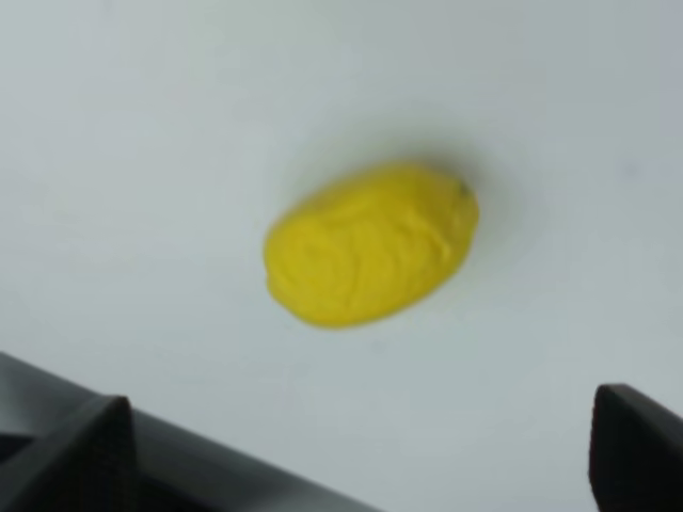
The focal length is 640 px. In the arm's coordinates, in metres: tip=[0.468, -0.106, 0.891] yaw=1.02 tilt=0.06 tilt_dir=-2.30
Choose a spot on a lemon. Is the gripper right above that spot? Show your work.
Lemon: at (370, 245)
Going straight down, the gripper lands at: (371, 239)
Gap right in the picture: about -0.001 m
Gap up in the picture: about -0.003 m
Picture right, in the arm's axes = (cos(yaw), sin(yaw)) = (cos(1.02), sin(1.02)) = (0.523, 0.852)
Picture up, in the arm's axes = (-sin(yaw), cos(yaw)) = (-0.852, 0.523)
Move = gap right * picture right + gap up * picture up = -0.001 * (0.523, 0.852) + (-0.003) * (-0.852, 0.523) = (0.002, -0.002) m
New position = tip + move = (0.468, -0.106) + (0.002, -0.002) = (0.470, -0.108) m
Length of the move = sqrt(0.002^2 + (-0.002)^2) = 0.003 m
Lined up (within 0.02 m)? 0.003 < 0.02, so yes
